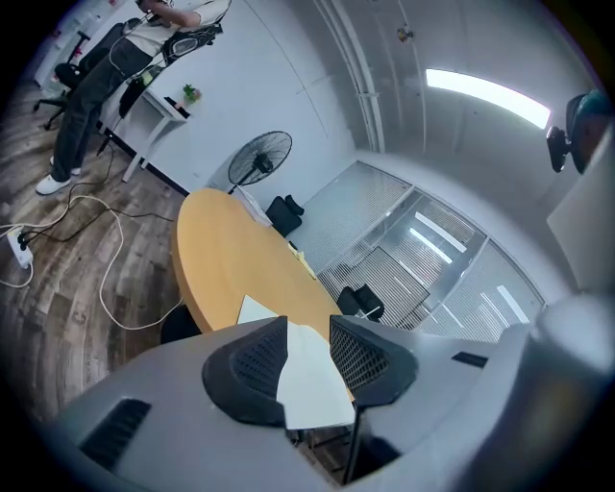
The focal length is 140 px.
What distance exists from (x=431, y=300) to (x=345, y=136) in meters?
2.563

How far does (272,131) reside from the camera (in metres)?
1.519

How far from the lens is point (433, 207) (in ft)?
4.488

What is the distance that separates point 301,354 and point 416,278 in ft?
4.731

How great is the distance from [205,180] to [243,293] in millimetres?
1903

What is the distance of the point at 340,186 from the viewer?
6.852ft

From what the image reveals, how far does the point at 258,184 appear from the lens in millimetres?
1831

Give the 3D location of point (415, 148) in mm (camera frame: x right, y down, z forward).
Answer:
(1738, -1556, 1746)

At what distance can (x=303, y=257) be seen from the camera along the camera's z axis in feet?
3.256

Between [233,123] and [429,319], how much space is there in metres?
2.848

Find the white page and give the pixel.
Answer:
(310, 376)

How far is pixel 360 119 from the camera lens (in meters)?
1.947

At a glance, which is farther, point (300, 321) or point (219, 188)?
point (219, 188)

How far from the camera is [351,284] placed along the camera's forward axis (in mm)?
1467

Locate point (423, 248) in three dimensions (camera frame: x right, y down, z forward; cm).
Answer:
(121.0, 3.7, 127.7)

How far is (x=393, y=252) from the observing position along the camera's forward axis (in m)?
1.411

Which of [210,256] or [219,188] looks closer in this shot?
[210,256]

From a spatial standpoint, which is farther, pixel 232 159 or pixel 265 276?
pixel 232 159
